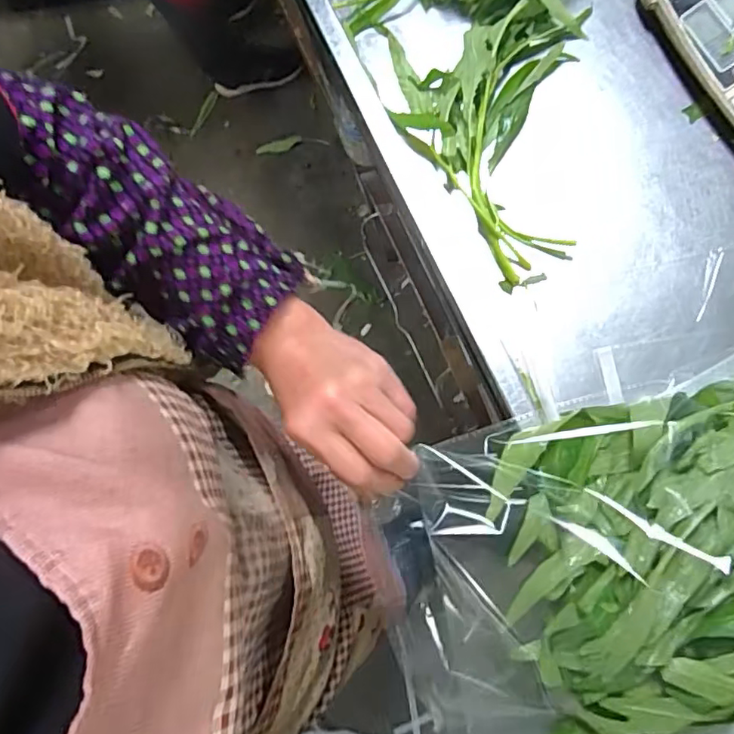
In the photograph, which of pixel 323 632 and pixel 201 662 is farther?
pixel 323 632

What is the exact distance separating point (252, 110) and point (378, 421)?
130.1cm

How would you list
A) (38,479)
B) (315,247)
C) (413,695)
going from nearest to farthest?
1. (38,479)
2. (413,695)
3. (315,247)

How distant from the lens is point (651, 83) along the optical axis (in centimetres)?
50.1

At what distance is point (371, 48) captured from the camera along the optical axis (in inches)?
22.03

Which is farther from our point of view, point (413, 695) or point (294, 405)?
point (413, 695)

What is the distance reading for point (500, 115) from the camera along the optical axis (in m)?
0.512

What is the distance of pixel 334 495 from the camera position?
73.7cm

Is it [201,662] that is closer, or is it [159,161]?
[201,662]

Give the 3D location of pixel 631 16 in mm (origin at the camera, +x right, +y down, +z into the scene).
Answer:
(279, -370, 520)

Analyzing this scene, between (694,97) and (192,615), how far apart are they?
23.04 inches

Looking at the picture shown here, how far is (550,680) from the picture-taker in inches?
15.00

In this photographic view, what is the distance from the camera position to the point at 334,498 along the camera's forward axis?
73.8 centimetres

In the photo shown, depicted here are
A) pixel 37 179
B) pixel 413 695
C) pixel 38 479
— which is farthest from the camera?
pixel 413 695

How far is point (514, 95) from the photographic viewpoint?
1.684ft

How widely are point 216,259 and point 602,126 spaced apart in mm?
389

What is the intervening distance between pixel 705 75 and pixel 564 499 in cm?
41.2

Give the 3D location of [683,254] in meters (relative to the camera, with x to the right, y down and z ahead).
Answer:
(0.284, -0.102, 0.463)

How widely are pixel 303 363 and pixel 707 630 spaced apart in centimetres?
30.1

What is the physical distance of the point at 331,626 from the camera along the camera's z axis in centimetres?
56.2

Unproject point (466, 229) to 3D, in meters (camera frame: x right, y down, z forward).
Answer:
(0.118, -0.164, 0.632)

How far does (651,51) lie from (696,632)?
52.5 centimetres

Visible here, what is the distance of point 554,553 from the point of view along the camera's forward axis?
0.388 metres
